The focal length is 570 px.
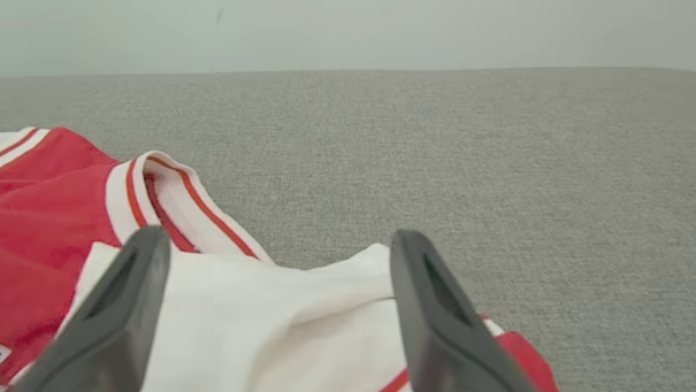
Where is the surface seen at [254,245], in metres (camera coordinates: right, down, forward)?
(-0.039, 0.020, 0.232)

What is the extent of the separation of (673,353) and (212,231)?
6.88 inches

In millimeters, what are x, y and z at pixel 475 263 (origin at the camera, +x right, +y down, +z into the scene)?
(51, 28, 242)

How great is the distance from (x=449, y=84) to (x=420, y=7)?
0.214 meters

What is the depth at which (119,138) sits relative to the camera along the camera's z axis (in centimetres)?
31.1

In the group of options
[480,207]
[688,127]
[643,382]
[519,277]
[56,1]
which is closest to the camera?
[643,382]

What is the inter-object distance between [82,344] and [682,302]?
9.06 inches

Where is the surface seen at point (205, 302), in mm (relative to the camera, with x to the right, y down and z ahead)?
(-44, 33, 172)

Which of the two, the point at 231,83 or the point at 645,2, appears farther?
the point at 645,2

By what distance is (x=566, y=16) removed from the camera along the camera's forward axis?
23.98 inches

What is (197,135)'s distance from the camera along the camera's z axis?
0.318m

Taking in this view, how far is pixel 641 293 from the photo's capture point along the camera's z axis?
0.237 meters

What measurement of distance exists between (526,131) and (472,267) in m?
0.133

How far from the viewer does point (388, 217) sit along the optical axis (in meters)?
0.262

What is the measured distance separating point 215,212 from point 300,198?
46 millimetres

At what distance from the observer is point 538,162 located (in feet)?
1.028

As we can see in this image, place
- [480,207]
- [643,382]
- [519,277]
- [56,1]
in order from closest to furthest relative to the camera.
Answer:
[643,382] < [519,277] < [480,207] < [56,1]

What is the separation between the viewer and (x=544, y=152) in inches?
12.71

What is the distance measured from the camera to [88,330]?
77mm

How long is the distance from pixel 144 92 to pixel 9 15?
0.312m

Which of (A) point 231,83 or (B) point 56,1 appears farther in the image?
(B) point 56,1

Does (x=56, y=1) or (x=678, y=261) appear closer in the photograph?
(x=678, y=261)

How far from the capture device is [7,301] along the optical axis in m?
0.162
